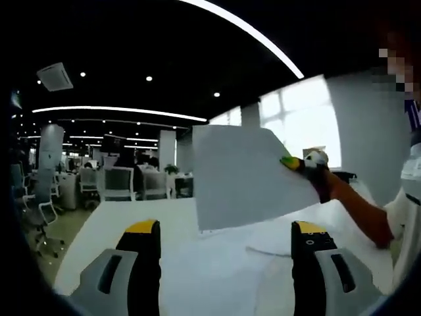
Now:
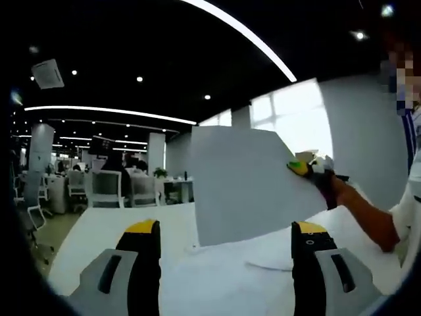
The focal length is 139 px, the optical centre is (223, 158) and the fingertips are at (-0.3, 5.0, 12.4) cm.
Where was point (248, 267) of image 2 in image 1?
[249, 252]
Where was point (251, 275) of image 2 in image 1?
[251, 259]
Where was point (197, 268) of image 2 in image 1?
[200, 253]
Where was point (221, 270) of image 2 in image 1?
[223, 253]
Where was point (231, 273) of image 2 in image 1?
[232, 255]
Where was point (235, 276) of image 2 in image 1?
[236, 260]
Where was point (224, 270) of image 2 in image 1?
[226, 252]
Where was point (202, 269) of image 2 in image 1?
[205, 254]
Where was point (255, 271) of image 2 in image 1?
[255, 256]
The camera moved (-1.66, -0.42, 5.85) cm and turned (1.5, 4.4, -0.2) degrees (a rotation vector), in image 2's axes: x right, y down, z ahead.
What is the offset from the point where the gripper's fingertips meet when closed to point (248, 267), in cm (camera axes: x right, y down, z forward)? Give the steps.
Match in image 1: (249, 252)
Lens distortion: too large to triangulate
Depth by eye ≈ 26.2 cm
Right of the camera ≈ 6.4 cm
Down from the camera ≈ 27.2 cm
From the fingertips = (right, down, depth) - fingertips = (6.4, 27.2, 26.2) - (-0.3, 5.0, 12.4) = (6.7, 22.2, 13.8) cm
Is that point where the fingertips would close? no
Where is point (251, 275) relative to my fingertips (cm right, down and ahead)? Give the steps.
Match in image 1: (251, 259)
Lens distortion: too large to triangulate
Depth by eye ≈ 22.9 cm
Right of the camera ≈ 6.6 cm
Down from the camera ≈ 27.0 cm
From the fingertips = (right, down, depth) - fingertips = (6.6, 27.0, 22.9) - (-0.3, 5.0, 12.4) = (6.9, 22.0, 10.5) cm
Is that point where the fingertips would close? no
